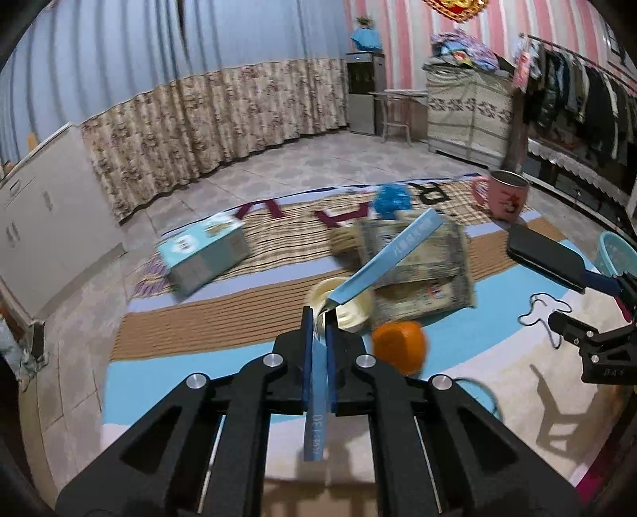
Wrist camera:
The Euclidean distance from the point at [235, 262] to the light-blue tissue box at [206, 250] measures 46 millimeters.
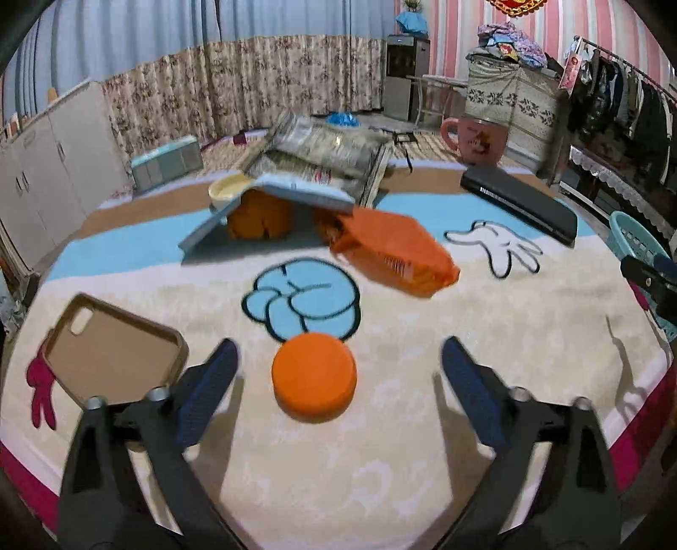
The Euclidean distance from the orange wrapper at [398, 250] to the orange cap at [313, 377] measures 96 millimeters.
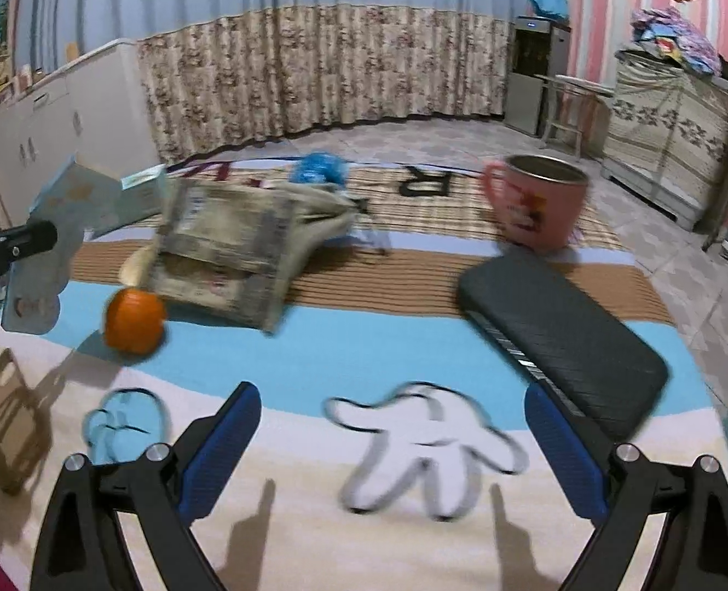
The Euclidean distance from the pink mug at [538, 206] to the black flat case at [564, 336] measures 109 millimeters.
